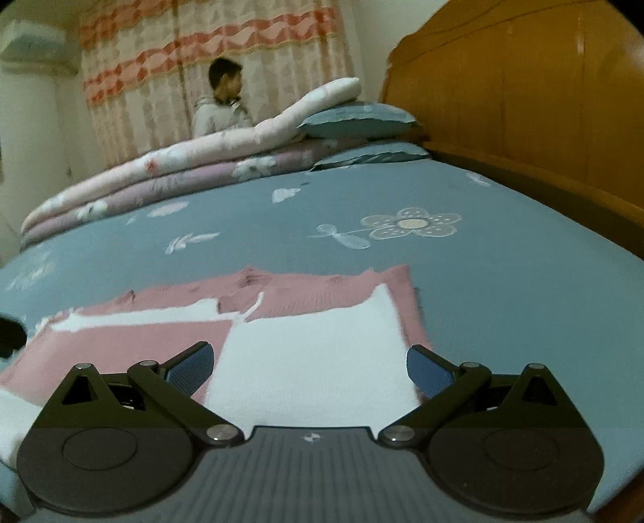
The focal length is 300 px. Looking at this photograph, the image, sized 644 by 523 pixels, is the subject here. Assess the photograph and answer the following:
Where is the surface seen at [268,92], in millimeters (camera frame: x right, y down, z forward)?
(-349, -1505, 2111)

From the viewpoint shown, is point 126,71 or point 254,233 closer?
point 254,233

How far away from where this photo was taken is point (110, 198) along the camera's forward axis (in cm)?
104.8

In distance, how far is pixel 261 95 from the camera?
2111 mm

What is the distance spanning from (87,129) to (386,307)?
126.36 inches

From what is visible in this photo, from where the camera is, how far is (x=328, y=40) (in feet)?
6.16

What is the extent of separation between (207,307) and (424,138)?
105.6cm

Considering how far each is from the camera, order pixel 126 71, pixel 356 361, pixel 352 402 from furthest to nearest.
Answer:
pixel 126 71
pixel 356 361
pixel 352 402

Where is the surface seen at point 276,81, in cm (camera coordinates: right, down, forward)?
(-28.3, -159.5, 207.6)

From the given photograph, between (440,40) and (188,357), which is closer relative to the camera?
(188,357)

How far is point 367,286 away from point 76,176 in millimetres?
3033

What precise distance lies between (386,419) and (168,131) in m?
2.74

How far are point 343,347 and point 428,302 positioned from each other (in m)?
0.11

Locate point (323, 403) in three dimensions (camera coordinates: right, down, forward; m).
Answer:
(0.007, 0.078, 0.175)

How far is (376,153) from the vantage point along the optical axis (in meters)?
0.98

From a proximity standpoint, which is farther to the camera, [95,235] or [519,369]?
[95,235]

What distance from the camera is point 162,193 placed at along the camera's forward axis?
103.9cm

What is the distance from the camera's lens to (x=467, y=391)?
70 mm

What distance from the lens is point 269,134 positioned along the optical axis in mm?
990

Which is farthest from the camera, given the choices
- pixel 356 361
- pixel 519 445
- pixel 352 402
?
pixel 356 361

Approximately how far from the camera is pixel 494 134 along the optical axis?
593 mm

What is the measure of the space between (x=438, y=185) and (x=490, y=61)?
39.8 cm

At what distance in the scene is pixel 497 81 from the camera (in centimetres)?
52.0
